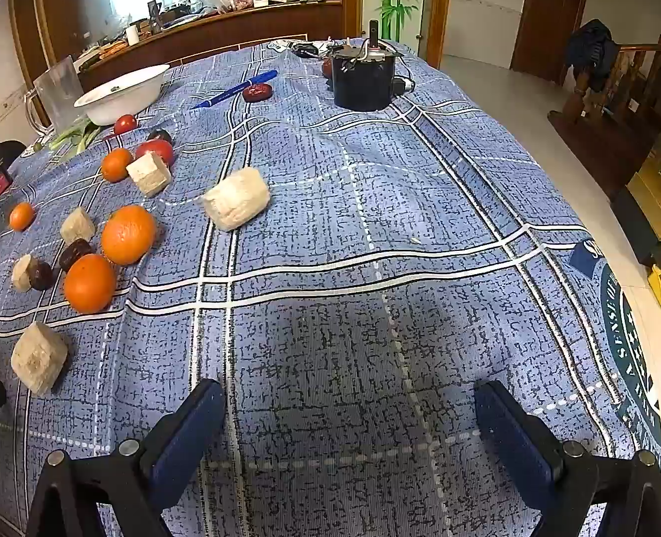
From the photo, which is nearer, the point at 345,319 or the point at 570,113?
the point at 345,319

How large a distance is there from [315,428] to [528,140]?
2.418m

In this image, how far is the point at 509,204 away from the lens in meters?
0.151

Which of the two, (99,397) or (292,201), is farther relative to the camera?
(292,201)

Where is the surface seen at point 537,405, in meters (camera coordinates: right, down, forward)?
(0.076, 0.049, 0.085)

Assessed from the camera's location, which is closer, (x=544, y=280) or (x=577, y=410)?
(x=577, y=410)

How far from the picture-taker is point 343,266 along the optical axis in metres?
0.144

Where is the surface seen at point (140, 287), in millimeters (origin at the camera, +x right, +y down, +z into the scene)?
(-104, 8, 144)

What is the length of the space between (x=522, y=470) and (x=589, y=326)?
0.079 m

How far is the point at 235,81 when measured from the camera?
340mm

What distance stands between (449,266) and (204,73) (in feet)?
1.585

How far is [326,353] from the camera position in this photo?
118 millimetres

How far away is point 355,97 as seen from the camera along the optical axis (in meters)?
0.243

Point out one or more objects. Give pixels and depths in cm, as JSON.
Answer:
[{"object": "table", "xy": [356, 230], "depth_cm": 15.7}]

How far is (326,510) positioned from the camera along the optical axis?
81 millimetres

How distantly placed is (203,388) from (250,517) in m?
0.051

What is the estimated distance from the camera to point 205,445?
0.082 metres

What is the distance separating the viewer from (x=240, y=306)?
0.135 meters
